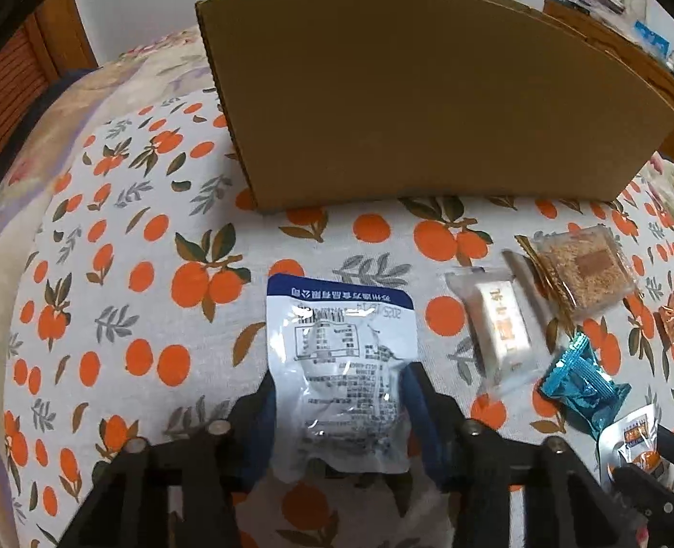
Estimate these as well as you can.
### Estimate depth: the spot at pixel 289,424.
10.1 cm

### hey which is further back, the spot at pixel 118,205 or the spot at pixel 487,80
the spot at pixel 118,205

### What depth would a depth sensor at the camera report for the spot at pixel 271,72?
9.0 cm

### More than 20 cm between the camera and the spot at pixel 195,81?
yep

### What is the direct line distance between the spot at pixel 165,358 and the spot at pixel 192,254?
6.1 cm

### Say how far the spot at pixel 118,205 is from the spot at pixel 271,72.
17.4 cm

